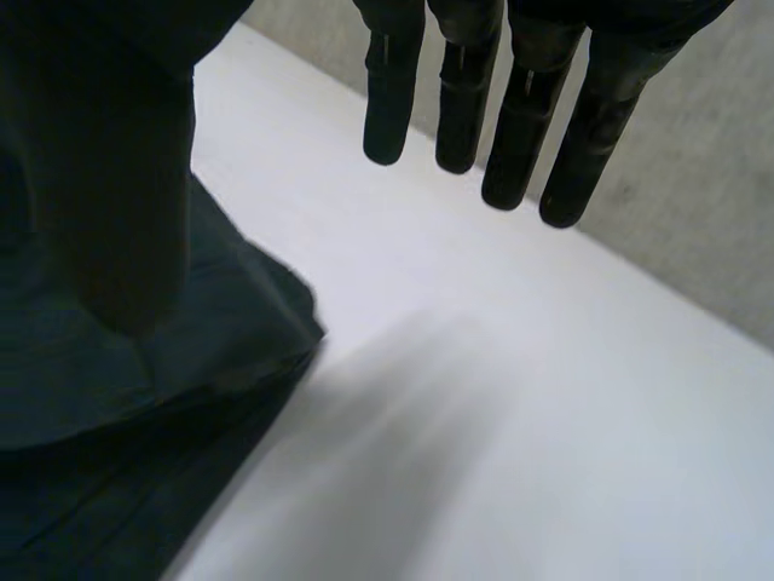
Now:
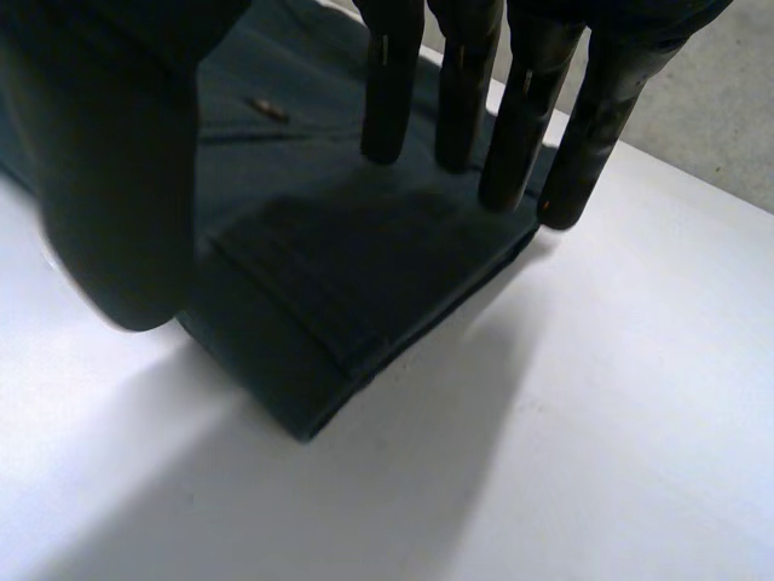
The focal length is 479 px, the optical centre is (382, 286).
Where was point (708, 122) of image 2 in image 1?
[725, 266]
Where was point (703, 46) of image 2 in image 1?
[722, 197]
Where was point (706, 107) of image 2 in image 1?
[724, 252]
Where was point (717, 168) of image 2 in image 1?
[733, 310]
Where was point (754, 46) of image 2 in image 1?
[771, 205]
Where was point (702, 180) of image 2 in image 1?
[715, 321]
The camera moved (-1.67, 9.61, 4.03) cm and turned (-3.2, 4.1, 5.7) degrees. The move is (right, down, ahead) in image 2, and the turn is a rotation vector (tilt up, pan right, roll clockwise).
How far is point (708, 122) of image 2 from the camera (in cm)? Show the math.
Same point in image 1: (725, 266)
Lens distortion: small
Without the rotation = (725, 266) rotated by (3.2, -4.1, -5.7) degrees = (673, 210)
Shift in y = 210 - 122 = 88 px
Pixels from centre = 210 - 286 = -76 px
Depth = (focal length * move down - pixels from centre * move ahead) / shift = (479 * 9.61 - (-76) * 4.03) / 88 = (4603.19 - (-306.28)) / 88 = 4909.47 / 88 = 55.8 cm
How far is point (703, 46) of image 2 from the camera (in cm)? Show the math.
Same point in image 1: (722, 197)
Lens distortion: small
Without the rotation = (722, 197) rotated by (3.2, -4.1, -5.7) degrees = (666, 143)
Shift in y = 143 - 46 = 97 px
Pixels from centre = 143 - 286 = -143 px
Depth = (focal length * move down - pixels from centre * move ahead) / shift = (479 * 9.61 - (-143) * 4.03) / 97 = (4603.19 - (-576.29)) / 97 = 5179.48 / 97 = 53.4 cm
